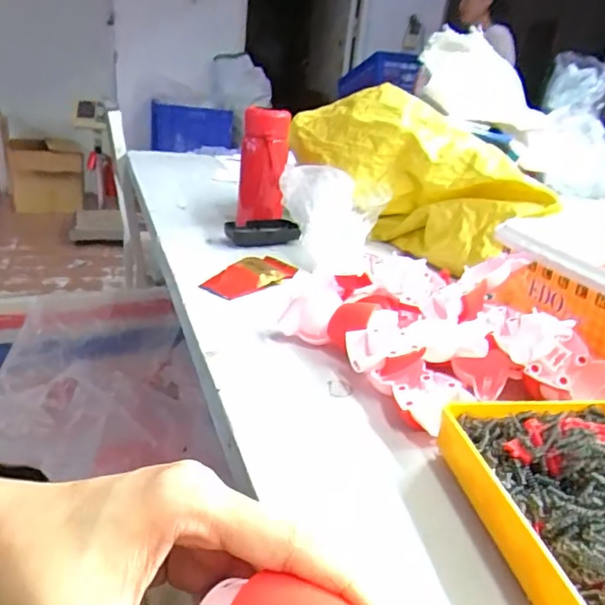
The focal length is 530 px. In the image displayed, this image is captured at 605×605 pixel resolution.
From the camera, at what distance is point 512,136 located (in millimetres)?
1388

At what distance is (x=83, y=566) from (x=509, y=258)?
0.443 m

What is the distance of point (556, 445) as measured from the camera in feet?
1.077

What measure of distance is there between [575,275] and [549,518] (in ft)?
0.777

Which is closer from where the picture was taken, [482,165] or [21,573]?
[21,573]

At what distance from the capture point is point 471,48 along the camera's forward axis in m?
1.352

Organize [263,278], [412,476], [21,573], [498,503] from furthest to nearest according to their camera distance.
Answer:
1. [263,278]
2. [412,476]
3. [498,503]
4. [21,573]

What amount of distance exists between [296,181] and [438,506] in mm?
513

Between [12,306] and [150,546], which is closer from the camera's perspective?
[150,546]

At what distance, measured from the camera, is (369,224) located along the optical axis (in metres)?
0.762

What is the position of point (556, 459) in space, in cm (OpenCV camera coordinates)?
(15.3, 9.5, 32.2)

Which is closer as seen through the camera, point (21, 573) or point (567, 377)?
point (21, 573)

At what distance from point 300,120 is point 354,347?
558 millimetres

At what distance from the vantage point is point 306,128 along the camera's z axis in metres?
0.855

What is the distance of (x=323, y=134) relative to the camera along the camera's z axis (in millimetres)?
844

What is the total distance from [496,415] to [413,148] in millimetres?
509

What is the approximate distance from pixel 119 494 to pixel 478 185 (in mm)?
660

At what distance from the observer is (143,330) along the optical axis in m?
1.355

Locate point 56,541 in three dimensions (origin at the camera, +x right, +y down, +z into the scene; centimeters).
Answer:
(-8.0, 7.8, 17.4)

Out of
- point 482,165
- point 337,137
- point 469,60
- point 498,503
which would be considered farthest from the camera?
point 469,60

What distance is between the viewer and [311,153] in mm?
845

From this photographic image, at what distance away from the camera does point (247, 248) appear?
76.0 cm

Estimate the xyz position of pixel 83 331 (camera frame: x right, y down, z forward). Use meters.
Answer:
(-0.527, 0.070, 1.285)
